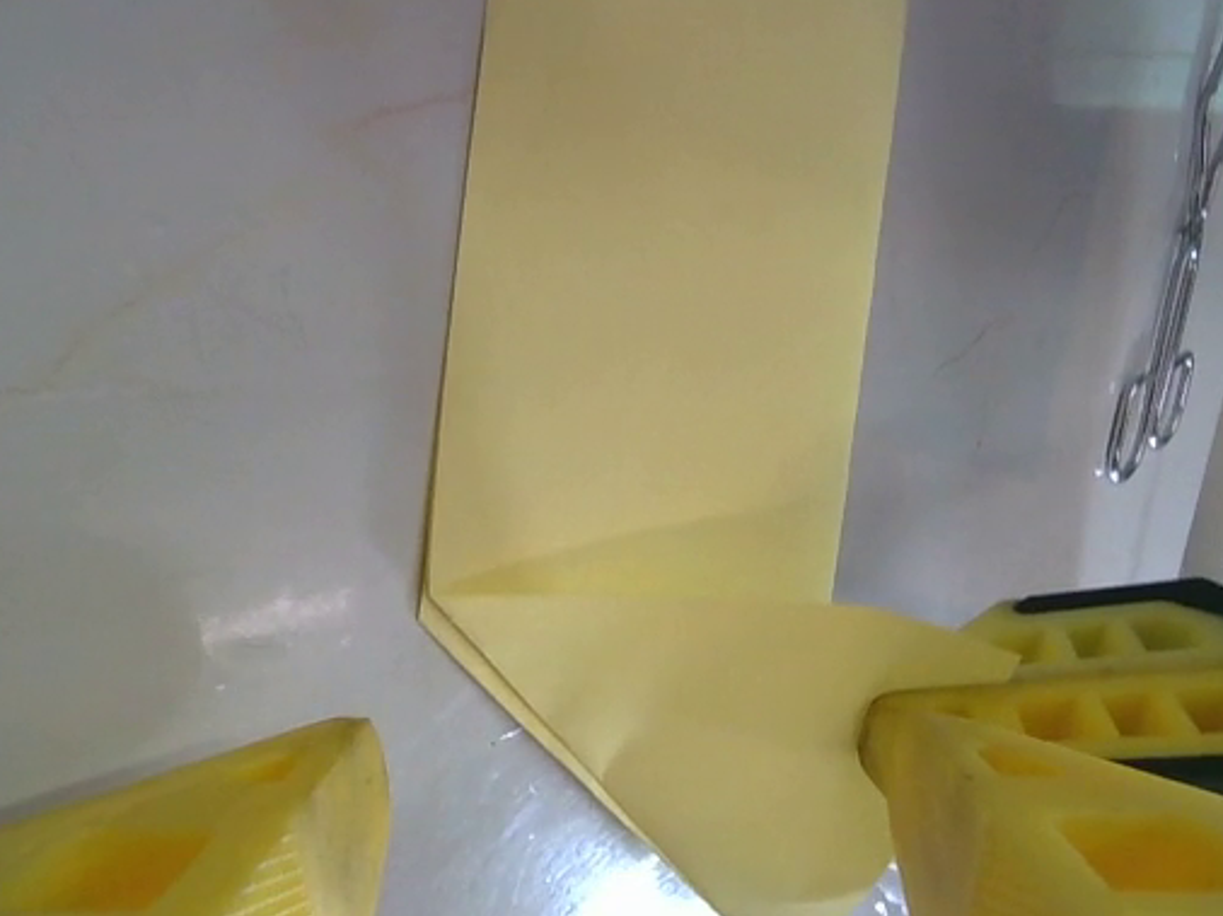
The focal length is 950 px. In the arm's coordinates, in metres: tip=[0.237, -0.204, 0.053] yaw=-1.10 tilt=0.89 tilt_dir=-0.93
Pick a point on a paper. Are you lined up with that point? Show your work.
Paper: at (694, 49)
Going straight down, the gripper lands at: (395, 636)
Offset right in the picture: about 0.056 m
Offset up in the picture: about 0.069 m
Picture right, in the arm's axes = (cos(yaw), sin(yaw)) = (cos(-1.10), sin(-1.10)) = (0.454, -0.891)
Picture up, in the arm's axes = (-sin(yaw), cos(yaw)) = (0.891, 0.454)
Move = offset right * picture right + offset up * picture up = 0.056 * (0.454, -0.891) + 0.069 * (0.891, 0.454) = (0.087, -0.019) m
New position = tip + move = (0.237, -0.204) + (0.087, -0.019) = (0.324, -0.223) m
Distance to move = sqrt(0.087^2 + (-0.019)^2) = 0.089 m
Lined up (within 0.02 m)? 0.089 >= 0.02, so no
